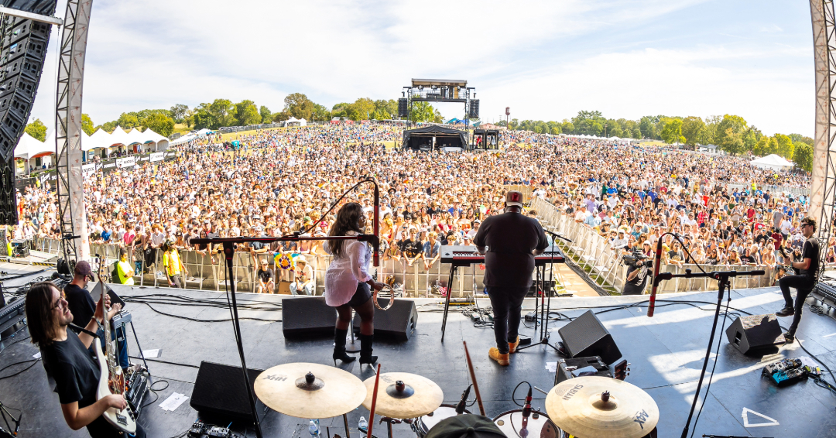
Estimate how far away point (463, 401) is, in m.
2.475
